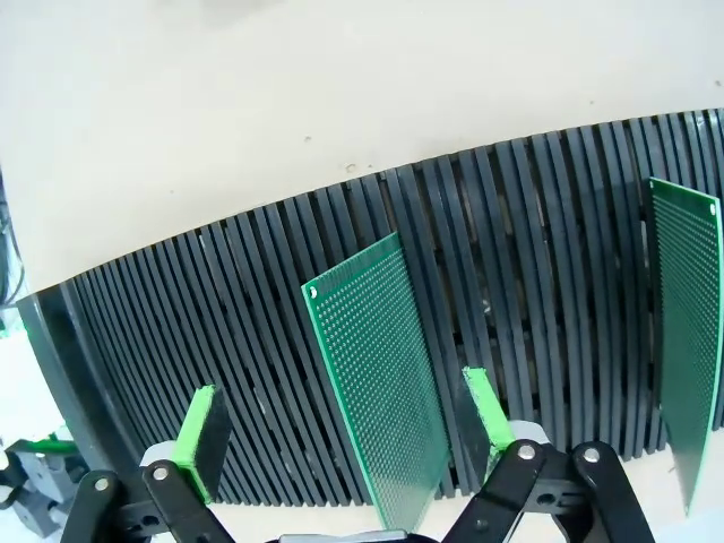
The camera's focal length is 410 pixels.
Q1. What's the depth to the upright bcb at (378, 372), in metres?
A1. Roughly 0.141m.

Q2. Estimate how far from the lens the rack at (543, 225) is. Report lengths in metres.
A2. Somewhere near 0.166m.

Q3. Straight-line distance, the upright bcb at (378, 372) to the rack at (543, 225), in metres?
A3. Roughly 0.095m.

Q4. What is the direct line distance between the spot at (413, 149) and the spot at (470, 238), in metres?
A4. They're about 0.050m apart.

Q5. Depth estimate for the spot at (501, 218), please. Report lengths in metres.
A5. The spot at (501, 218) sits about 0.165m away.

